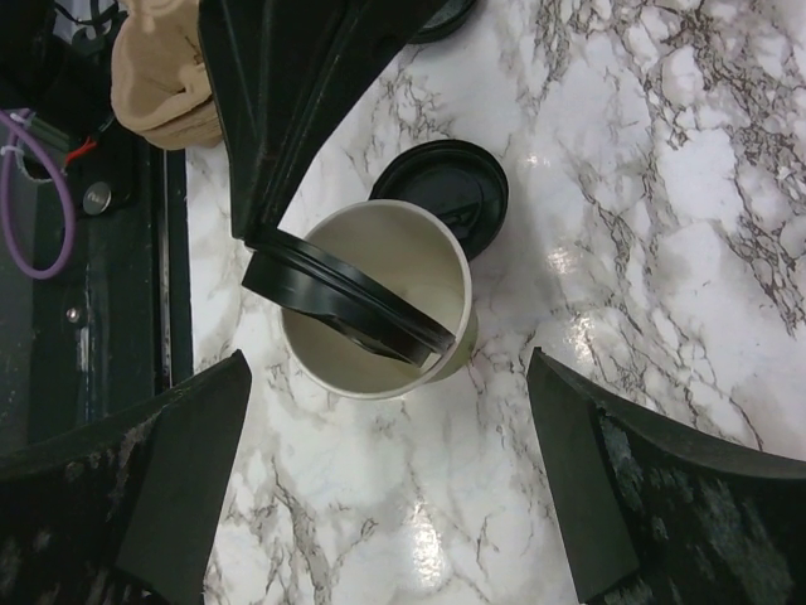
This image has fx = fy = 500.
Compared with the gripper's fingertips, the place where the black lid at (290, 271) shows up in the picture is higher.
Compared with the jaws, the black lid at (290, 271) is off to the left.
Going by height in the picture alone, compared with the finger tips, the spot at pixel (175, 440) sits lower.
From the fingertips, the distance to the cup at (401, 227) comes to 95 millimetres.
